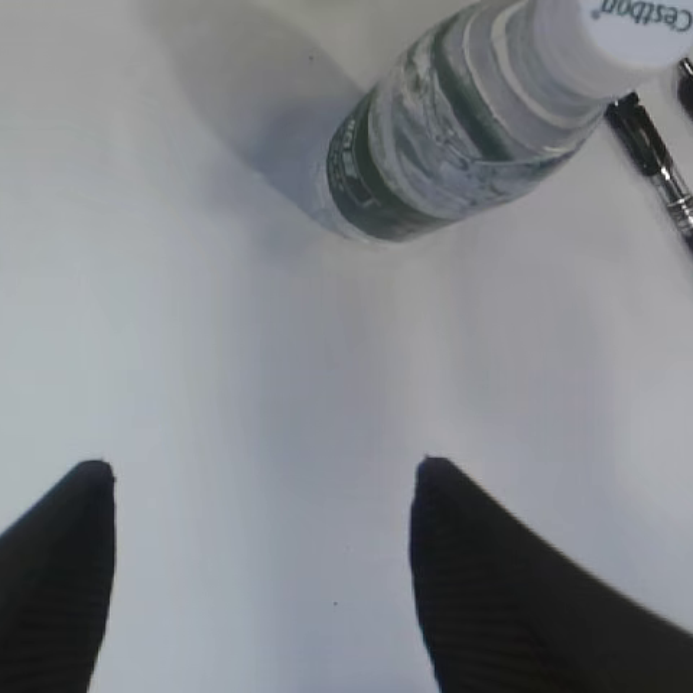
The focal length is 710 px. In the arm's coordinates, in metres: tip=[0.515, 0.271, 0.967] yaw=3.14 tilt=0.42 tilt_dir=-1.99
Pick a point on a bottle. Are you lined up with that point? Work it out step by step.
Bottle: pixel (506, 87)
Going straight down, the gripper lands at: (181, 405)
Gap right in the image ≈ 0.068 m
Gap up in the image ≈ 0.092 m
Image right, in the arm's axes = (cos(yaw), sin(yaw)) = (cos(3.14), sin(3.14)) = (-1.000, 0.002)
Image up, in the arm's axes = (-sin(yaw), cos(yaw)) = (-0.002, -1.000)
Move = gap right · image right + gap up · image up = 0.068 · (-1.000, 0.002) + 0.092 · (-0.002, -1.000) = (-0.068, -0.092) m
New position = tip + move = (0.515, 0.271) + (-0.068, -0.092) = (0.447, 0.179) m
Length of the move = √((-0.068)² + (-0.092)²) = 0.114 m
Lined up (within 0.02 m)? 0.114 ≥ 0.02, so no
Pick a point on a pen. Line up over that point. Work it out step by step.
Pen: pixel (628, 116)
Going straight down, the gripper lands at: (181, 405)
Gap right in the image ≈ 0.208 m
Gap up in the image ≈ 0.135 m
Image right, in the arm's axes = (cos(yaw), sin(yaw)) = (cos(3.14), sin(3.14)) = (-1.000, 0.002)
Image up, in the arm's axes = (-sin(yaw), cos(yaw)) = (-0.002, -1.000)
Move = gap right · image right + gap up · image up = 0.208 · (-1.000, 0.002) + 0.135 · (-0.002, -1.000) = (-0.208, -0.135) m
New position = tip + move = (0.515, 0.271) + (-0.208, -0.135) = (0.307, 0.136) m
Length of the move = √((-0.208)² + (-0.135)²) = 0.248 m
Lined up before the move (within 0.02 m)? 0.248 ≥ 0.02, so no
